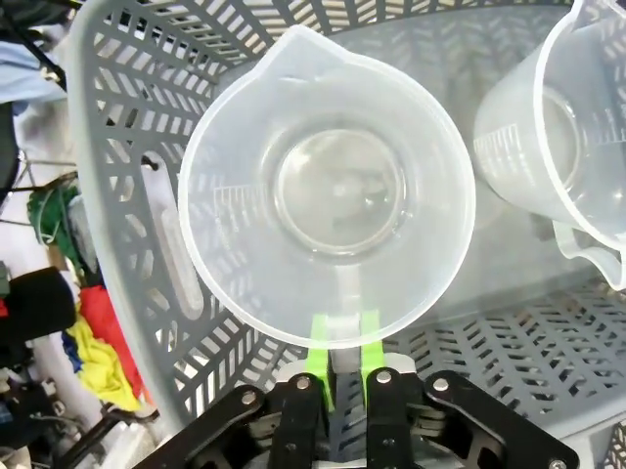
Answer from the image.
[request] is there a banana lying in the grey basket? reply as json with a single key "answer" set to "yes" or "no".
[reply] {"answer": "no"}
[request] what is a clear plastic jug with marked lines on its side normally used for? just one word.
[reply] measuring
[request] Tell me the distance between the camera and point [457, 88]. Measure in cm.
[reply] 20
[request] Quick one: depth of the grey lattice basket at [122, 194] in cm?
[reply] 13
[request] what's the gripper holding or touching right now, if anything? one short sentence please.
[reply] it's gripping the handle of a clear plastic jug.
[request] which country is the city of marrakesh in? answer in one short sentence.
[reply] marrakesh is in morocco.
